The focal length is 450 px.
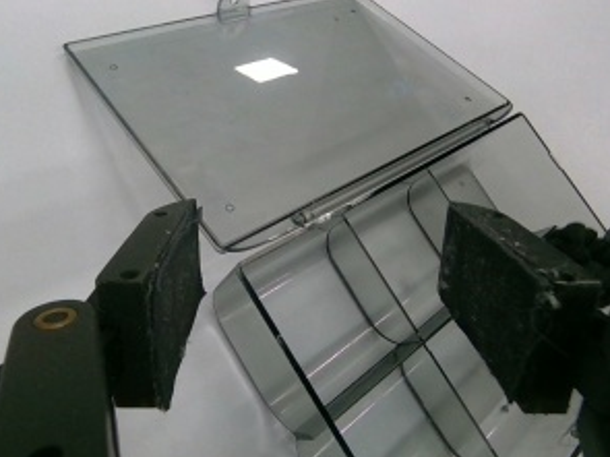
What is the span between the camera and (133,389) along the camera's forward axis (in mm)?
72

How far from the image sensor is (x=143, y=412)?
15.4cm

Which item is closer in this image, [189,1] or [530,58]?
[189,1]

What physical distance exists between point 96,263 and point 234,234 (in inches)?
2.35

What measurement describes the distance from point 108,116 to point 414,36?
202 millimetres

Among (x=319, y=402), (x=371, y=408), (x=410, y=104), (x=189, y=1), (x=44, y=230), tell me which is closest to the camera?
(x=319, y=402)

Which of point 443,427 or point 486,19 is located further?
point 486,19

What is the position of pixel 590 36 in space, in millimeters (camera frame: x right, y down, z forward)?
(251, -170, 409)

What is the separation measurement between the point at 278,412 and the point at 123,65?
0.164 meters

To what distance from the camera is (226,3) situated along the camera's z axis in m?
0.237

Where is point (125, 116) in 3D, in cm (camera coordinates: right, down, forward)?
(-7.9, -4.9, 19.1)

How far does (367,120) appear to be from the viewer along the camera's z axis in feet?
0.826

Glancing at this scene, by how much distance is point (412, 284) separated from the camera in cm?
22.2

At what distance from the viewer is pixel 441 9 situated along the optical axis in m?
0.327

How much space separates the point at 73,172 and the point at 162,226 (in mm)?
110

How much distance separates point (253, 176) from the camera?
0.207 m

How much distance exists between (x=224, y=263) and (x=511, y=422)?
0.159 meters

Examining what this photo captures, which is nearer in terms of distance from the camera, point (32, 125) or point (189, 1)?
point (32, 125)

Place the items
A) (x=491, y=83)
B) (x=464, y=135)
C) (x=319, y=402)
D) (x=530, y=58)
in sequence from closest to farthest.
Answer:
1. (x=319, y=402)
2. (x=464, y=135)
3. (x=491, y=83)
4. (x=530, y=58)

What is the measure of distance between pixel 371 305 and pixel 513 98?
20.9 cm

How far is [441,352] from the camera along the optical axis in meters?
0.215

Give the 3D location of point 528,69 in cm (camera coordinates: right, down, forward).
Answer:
(16.7, -12.0, 34.6)

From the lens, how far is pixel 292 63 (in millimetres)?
245
